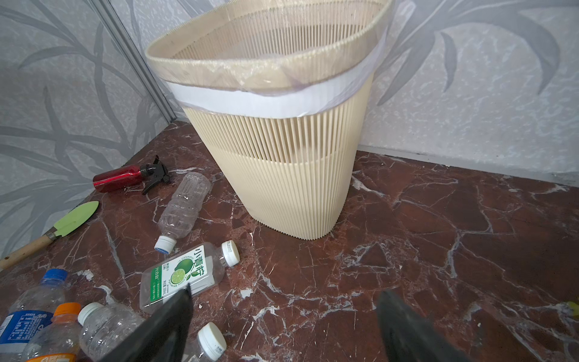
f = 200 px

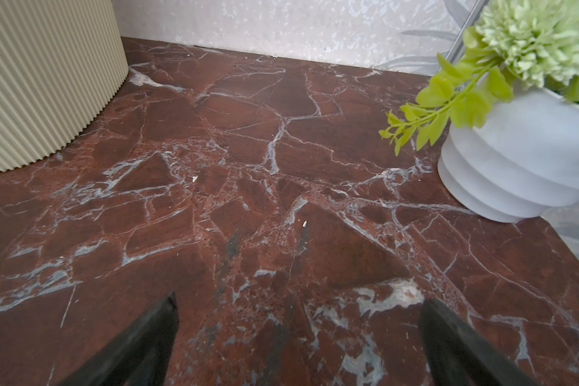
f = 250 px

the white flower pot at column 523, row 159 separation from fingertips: 0.192m.
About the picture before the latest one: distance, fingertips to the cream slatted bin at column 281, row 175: 0.158m.
